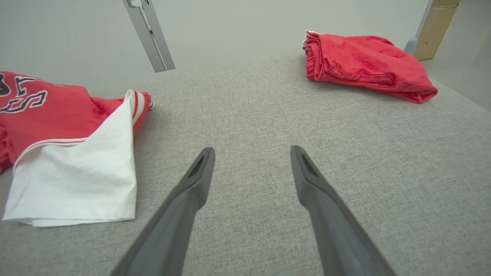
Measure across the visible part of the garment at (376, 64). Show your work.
True span: about 16.8 cm
Edges: (303, 48), (427, 76)
Span in the image = sqrt((427 - 303)^2 + (76 - 48)^2) = 127 px
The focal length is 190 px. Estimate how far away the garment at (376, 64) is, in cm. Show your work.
Depth = focal length * true span / span in the image = 190 * 16.8 / 127 = 25.1 cm
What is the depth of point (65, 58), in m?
0.61
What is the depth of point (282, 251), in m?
0.13
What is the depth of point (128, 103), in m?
0.19
